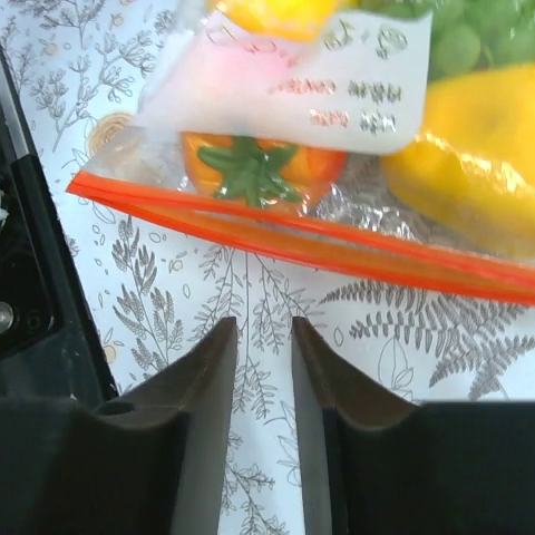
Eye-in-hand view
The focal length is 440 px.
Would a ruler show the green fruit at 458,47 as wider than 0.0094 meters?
Yes
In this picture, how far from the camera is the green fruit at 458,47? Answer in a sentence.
The distance between the lens and the green fruit at 458,47 is 0.165 meters.
